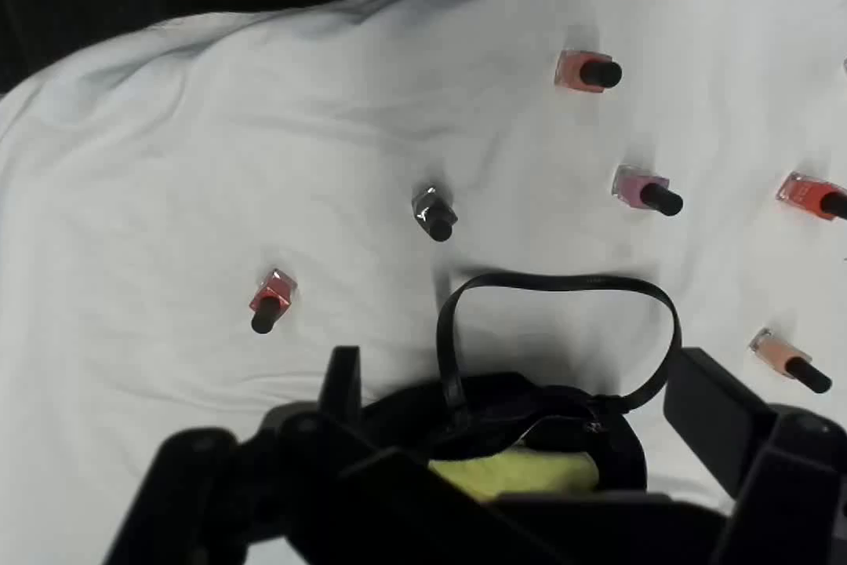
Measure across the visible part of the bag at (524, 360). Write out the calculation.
Real size: about 16.3 cm
Opposite edges: (510, 446), (539, 275)
Size in the image = sqrt((539 - 510)^2 + (446 - 275)^2) = 173 px
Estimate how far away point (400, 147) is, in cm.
48.3
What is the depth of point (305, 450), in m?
0.107
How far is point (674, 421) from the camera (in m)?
0.158
